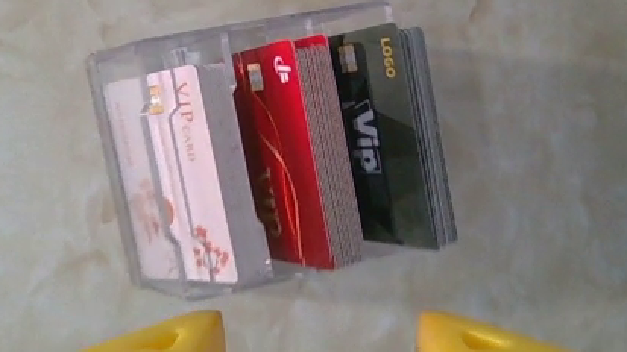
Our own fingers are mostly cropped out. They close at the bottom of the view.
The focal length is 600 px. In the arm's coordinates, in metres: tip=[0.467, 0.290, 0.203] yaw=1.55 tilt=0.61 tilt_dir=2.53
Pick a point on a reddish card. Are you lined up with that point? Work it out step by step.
Reddish card: pixel (269, 102)
Going straight down, the gripper lands at: (181, 223)
Gap right in the image ≈ 0.032 m
Gap up in the image ≈ 0.047 m
Image right, in the arm's axes = (cos(yaw), sin(yaw)) = (cos(1.55), sin(1.55)) = (0.021, 1.000)
Image up, in the arm's axes = (-sin(yaw), cos(yaw)) = (-1.000, 0.021)
Move = gap right * image right + gap up * image up = 0.032 * (0.021, 1.000) + 0.047 * (-1.000, 0.021) = (-0.046, 0.033) m
Target = tip + move = (0.467, 0.290) + (-0.046, 0.033) = (0.421, 0.323) m
Distance to move = sqrt((-0.046)^2 + 0.033^2) = 0.057 m
Lined up (within 0.02 m)? 0.057 >= 0.02, so no
